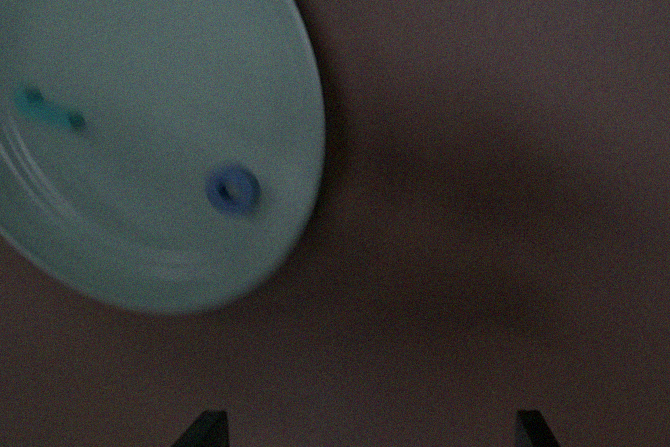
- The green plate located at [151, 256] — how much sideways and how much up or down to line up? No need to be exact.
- 121 mm left; 44 mm up
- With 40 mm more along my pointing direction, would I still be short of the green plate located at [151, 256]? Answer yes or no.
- yes
